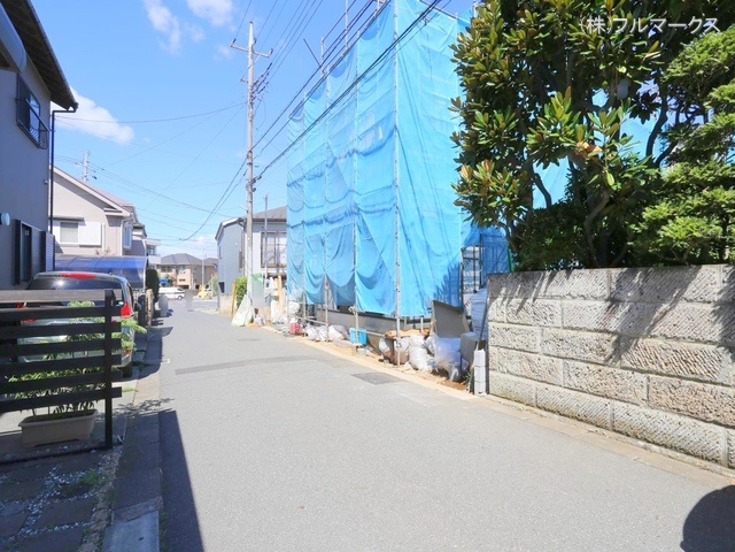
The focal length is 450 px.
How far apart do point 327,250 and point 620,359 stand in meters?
8.80

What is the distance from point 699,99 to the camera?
4234 mm

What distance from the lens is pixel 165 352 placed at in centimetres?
1125

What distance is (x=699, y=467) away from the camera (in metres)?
3.68

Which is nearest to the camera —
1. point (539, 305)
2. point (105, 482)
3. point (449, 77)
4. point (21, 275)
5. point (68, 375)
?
point (105, 482)

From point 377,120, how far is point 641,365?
23.9 ft

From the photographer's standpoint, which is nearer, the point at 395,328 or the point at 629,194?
the point at 629,194

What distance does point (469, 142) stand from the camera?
5.77 metres

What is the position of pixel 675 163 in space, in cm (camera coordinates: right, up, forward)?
(303, 110, 443)

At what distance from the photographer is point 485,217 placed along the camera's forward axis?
558 cm

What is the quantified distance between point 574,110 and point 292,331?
11136mm

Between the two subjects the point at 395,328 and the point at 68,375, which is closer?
the point at 68,375

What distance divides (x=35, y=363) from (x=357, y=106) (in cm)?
855

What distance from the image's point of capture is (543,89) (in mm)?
5684

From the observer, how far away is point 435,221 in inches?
377

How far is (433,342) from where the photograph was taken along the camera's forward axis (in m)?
8.32

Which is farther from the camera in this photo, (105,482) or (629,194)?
(629,194)

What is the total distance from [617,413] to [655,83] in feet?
11.5

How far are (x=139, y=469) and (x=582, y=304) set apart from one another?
4.51 metres

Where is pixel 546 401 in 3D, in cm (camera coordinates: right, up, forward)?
(203, -143, 514)

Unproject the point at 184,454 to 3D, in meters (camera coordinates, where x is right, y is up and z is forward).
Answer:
(-1.75, -1.71, 4.32)

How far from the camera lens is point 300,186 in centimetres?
1508

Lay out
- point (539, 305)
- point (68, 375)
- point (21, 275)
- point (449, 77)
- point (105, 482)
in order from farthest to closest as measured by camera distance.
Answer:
point (449, 77)
point (21, 275)
point (539, 305)
point (68, 375)
point (105, 482)
